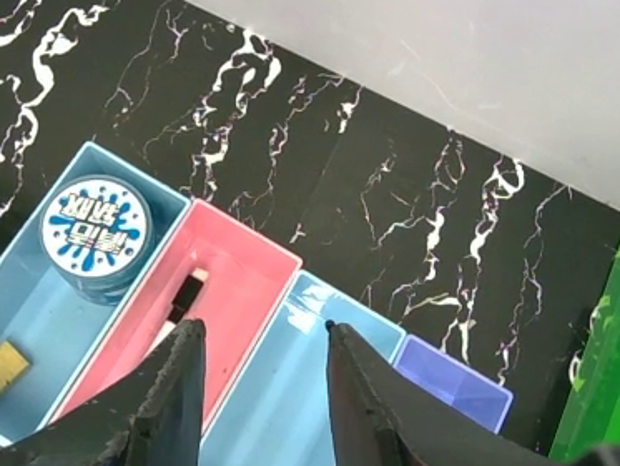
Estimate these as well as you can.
> Which sits in front relative to the camera, the surface at 310,89 or the bins at pixel 255,445?
bins at pixel 255,445
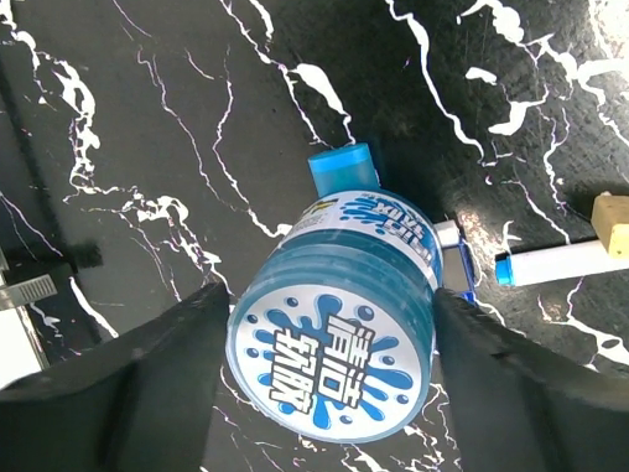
> Which sits in front relative to the camera, the surface at 32,340 or the surface at 280,302?
surface at 280,302
